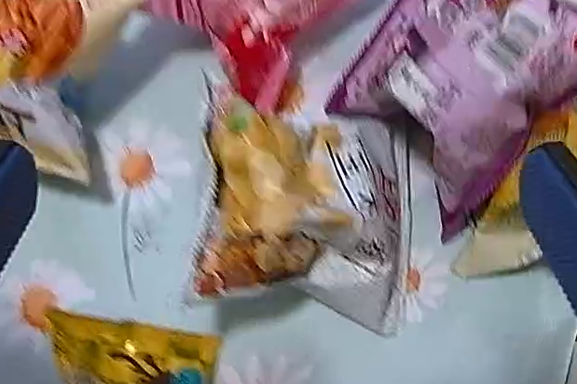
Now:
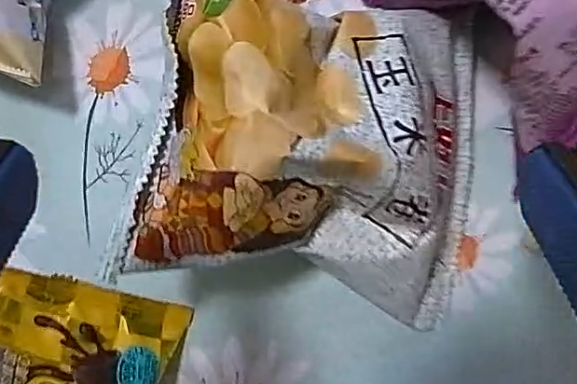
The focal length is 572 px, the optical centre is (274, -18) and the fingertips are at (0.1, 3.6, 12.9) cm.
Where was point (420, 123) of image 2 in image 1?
[375, 194]
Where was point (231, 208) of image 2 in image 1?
[261, 254]
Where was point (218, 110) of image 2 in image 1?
[247, 194]
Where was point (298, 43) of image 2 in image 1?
[293, 148]
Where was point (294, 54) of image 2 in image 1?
[291, 155]
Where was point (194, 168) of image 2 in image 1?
[234, 231]
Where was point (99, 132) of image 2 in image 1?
[134, 217]
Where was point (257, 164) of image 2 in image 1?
[278, 225]
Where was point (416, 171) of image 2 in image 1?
[375, 226]
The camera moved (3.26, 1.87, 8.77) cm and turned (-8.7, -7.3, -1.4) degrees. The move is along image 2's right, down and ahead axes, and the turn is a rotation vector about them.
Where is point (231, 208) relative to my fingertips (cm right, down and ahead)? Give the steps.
In image 1: (261, 254)
Lens distortion: noticeable, but triangulation still works here
With the camera's turn undone = (261, 254) rotated by (8.7, 7.3, 1.4) degrees = (328, 155)
Parallax in x = 328 − 231 = 97 px
Pixels from centre = 328 − 274 = 54 px
Depth = (focal length × move right − pixels from centre × move ahead) / parallax = (572 × 3.26 − 54 × 8.77) / 97 = (1864.72 − 473.58) / 97 = 1391.14 / 97 = 14.3 cm
Right of the camera ≈ -1.1 cm
Down from the camera ≈ 6.0 cm
From the fingertips = (right, down, depth) − fingertips = (-1.1, 6.0, 14.3) − (0.1, 3.6, 12.9) = (-1.2, 2.4, 1.4) cm
Between the fingers? no
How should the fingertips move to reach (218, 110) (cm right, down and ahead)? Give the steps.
In image 1: (247, 194)
Lens distortion: small
With the camera's turn undone = (247, 194) rotated by (8.7, 7.3, 1.4) degrees = (316, 100)
Parallax in x = 316 − 218 = 98 px
Pixels from centre = 316 − 274 = 42 px
Depth = (focal length × move right − pixels from centre × move ahead) / parallax = (572 × 3.26 − 42 × 8.77) / 98 = (1864.72 − 368.34) / 98 = 1496.38 / 98 = 15.3 cm
Right of the camera = (x − centre x) × depth / focal length = (218 − 274) × 15.3 / 572 = -1.5 cm
Down from the camera = (y − centre y) × depth / focal length = (110 − (-18)) × 15.3 / 572 = 3.4 cm
From the fingertips = (right, down, depth) − fingertips = (-1.5, 3.4, 15.3) − (0.1, 3.6, 12.9) = (-1.6, -0.2, 2.4) cm
Between the fingers? no
